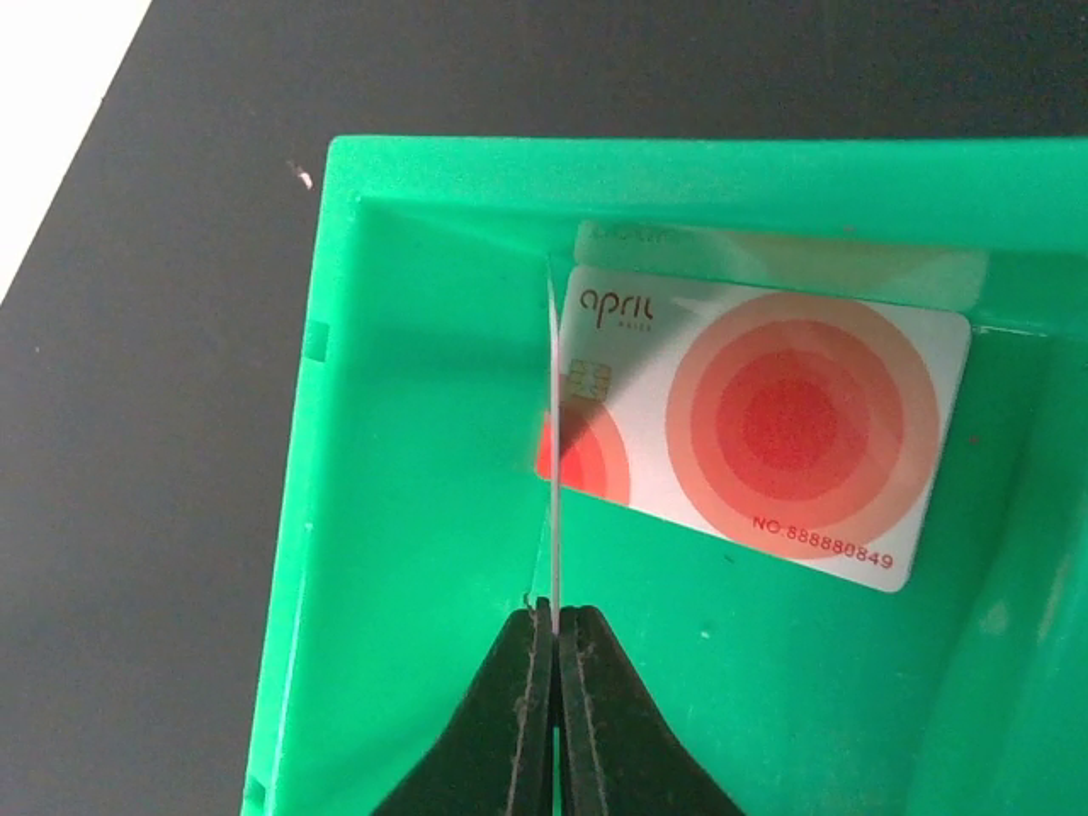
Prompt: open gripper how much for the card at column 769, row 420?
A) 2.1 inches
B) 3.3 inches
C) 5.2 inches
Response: A

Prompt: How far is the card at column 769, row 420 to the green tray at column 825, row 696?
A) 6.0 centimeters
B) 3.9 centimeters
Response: A

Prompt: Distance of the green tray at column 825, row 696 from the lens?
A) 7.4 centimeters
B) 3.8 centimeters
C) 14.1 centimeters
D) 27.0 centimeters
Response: C

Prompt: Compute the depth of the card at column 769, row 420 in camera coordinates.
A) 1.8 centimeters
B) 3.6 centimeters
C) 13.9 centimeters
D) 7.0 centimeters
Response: C

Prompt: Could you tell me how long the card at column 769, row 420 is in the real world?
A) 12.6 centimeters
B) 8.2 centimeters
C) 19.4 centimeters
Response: B

